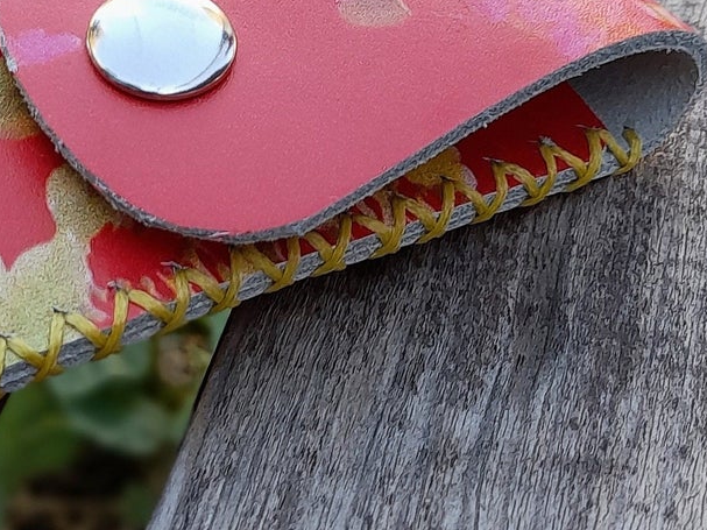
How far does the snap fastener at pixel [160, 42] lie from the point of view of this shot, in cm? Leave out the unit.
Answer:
19.1
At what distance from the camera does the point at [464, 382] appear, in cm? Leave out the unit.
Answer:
19.1
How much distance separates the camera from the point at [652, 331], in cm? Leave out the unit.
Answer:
19.3
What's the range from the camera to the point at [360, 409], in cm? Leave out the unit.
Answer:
19.0
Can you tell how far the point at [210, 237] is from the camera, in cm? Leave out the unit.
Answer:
18.2
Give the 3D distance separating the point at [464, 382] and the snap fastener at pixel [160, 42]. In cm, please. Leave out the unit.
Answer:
3.9
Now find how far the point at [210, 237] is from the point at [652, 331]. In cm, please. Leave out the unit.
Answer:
4.1
